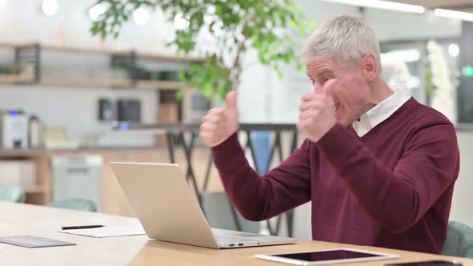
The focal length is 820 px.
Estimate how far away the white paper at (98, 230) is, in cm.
223.8
